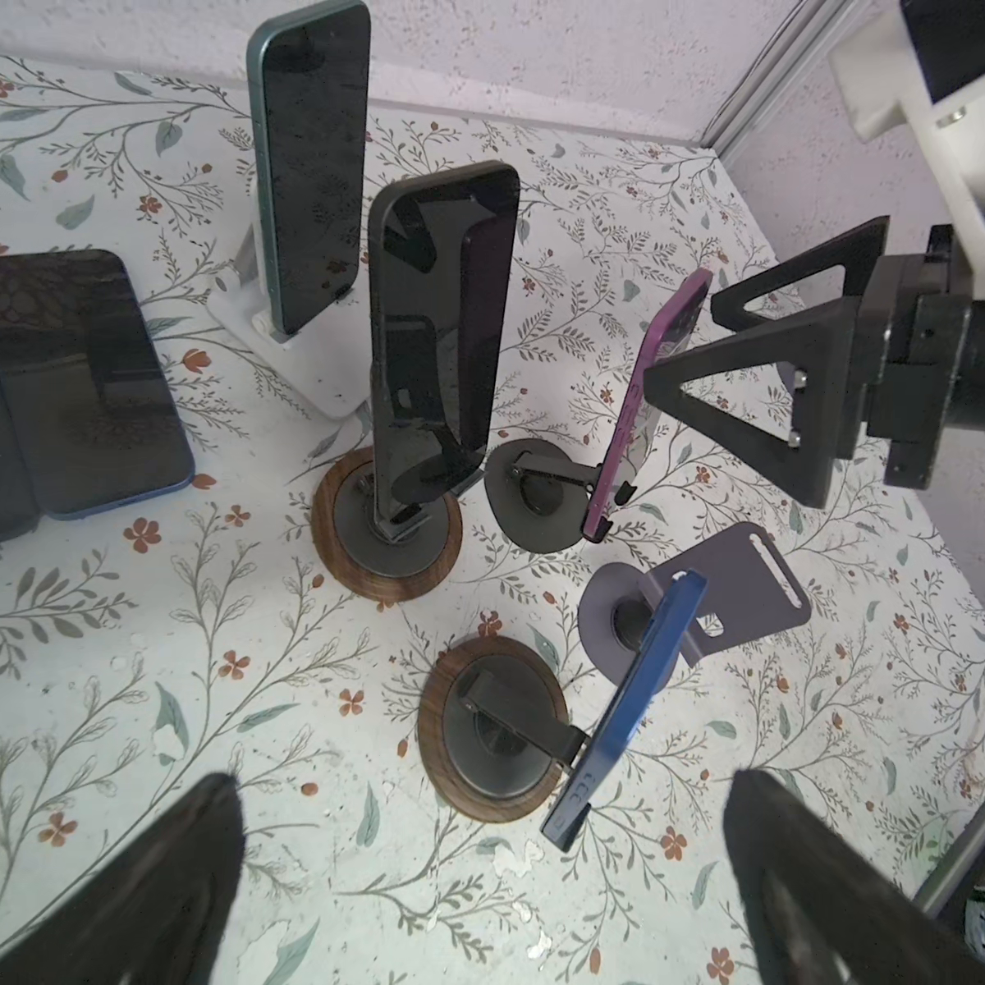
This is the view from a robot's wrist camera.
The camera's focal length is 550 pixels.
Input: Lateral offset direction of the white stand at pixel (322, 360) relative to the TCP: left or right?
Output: Left.
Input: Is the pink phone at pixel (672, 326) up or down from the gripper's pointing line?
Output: Up.
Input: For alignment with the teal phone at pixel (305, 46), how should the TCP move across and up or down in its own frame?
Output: 7.2 cm to the left and 13.7 cm up.
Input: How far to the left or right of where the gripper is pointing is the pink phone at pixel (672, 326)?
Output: 8.4 cm to the right.
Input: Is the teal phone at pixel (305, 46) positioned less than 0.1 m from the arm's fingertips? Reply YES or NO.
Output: NO.
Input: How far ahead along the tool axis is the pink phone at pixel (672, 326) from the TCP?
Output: 19.0 cm.
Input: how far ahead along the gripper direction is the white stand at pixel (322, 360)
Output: 29.4 cm.
